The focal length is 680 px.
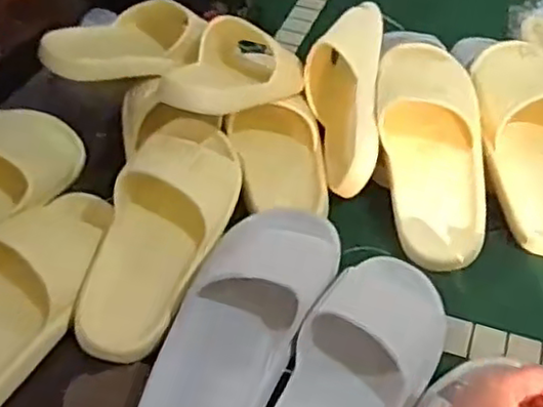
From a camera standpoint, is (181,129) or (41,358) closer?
(41,358)

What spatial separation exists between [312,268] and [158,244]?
141 mm

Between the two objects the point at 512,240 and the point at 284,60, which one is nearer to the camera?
the point at 512,240

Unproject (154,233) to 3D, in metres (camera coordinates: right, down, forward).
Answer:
(-0.106, 0.027, 0.623)

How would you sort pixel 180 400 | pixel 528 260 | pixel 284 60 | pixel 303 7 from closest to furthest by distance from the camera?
1. pixel 180 400
2. pixel 528 260
3. pixel 284 60
4. pixel 303 7

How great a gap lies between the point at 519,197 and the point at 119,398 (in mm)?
423

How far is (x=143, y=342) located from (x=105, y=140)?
322 mm

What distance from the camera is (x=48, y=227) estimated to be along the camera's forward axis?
67.9 centimetres

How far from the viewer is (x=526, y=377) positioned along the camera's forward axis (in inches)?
17.70

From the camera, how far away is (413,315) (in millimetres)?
553

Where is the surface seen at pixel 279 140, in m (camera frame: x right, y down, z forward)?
(0.009, -0.069, 0.760)

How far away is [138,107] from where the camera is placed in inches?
29.45

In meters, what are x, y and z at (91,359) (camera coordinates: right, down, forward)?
(-0.150, 0.130, 0.574)

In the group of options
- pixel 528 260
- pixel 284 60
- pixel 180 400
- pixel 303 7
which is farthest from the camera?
pixel 303 7

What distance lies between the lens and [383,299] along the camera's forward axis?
0.536m

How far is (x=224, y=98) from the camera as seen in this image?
677 mm

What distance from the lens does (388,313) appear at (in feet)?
1.728

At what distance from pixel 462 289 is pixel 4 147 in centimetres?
45.3

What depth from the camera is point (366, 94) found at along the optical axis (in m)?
0.704

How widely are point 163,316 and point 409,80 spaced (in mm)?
360

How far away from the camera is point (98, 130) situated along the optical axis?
0.820 metres

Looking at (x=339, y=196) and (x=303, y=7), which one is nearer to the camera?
(x=339, y=196)

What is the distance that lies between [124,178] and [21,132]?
135 millimetres
